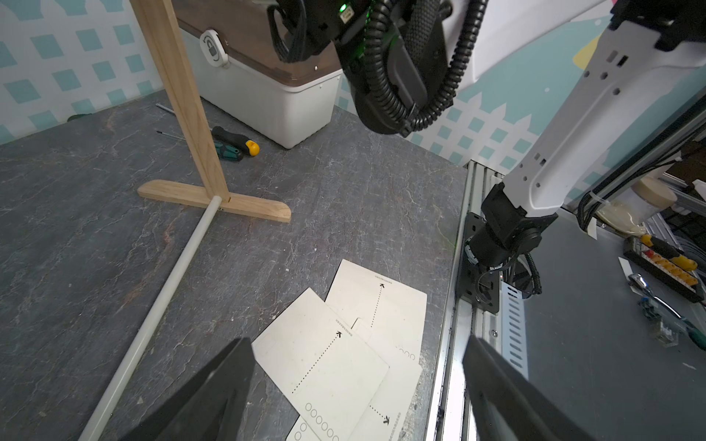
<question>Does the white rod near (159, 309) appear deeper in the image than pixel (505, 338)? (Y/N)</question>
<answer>N</answer>
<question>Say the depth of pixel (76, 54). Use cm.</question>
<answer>43.8</answer>
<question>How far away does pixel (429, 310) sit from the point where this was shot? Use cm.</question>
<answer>36.9</answer>
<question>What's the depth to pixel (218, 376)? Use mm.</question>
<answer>74</answer>
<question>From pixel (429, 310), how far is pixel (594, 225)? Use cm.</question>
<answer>53.6</answer>
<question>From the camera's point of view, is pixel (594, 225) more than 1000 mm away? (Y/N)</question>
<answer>N</answer>
